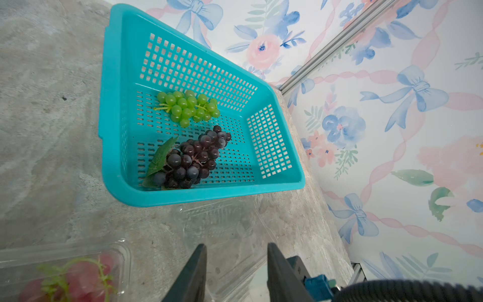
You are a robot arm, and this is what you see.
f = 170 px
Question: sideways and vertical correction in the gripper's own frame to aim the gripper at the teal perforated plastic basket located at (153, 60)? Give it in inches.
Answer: 5.7 inches to the left and 3.6 inches up

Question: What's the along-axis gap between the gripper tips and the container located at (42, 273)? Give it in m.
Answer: 0.037 metres

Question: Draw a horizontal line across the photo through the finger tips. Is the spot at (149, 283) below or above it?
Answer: below

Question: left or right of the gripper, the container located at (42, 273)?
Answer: left

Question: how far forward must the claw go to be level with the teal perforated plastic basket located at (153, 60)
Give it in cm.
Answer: 26.4 centimetres

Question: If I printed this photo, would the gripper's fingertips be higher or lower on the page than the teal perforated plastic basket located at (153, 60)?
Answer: lower

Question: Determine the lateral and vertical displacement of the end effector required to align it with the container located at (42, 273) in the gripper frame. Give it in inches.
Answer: 7.6 inches to the left and 3.3 inches down

